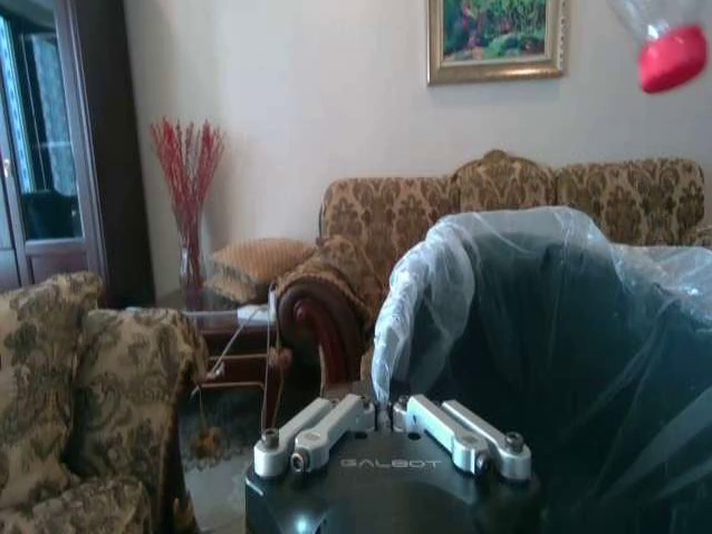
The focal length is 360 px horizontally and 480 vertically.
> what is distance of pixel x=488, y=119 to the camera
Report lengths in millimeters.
Roughly 2161 millimeters.
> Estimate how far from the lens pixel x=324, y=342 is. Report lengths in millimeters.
Roughly 1364 millimeters.
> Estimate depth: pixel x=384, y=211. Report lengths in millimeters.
Roughly 1909 millimeters.
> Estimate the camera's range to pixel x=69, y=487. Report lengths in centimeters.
Roughly 74.3 centimeters.
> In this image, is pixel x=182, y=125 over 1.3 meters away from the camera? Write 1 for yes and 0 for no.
1
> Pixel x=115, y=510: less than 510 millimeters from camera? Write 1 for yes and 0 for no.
0
